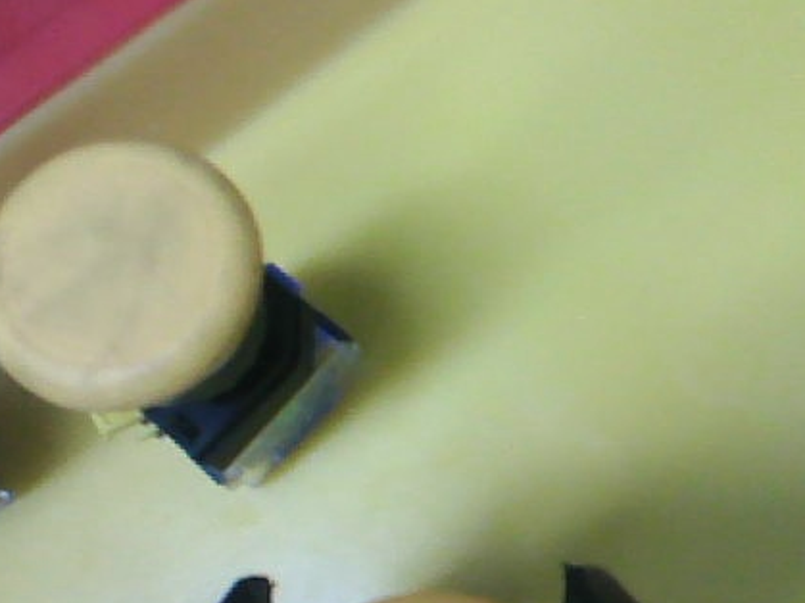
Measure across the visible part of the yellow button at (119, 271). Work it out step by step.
True span ~ 3.6 cm
Opposite edges: (119, 143), (119, 410)
Span in the image = 410 - 143 = 267 px
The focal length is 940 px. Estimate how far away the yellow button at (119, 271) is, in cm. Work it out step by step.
Distance = focal length * true span / span in the image = 940 * 3.6 / 267 = 12.7 cm
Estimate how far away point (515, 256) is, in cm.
19.9
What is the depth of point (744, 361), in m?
0.19
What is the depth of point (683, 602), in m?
0.18
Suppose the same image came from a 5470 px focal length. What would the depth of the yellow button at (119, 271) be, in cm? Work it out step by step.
Distance = focal length * true span / span in the image = 5470 * 3.6 / 267 = 73.8 cm
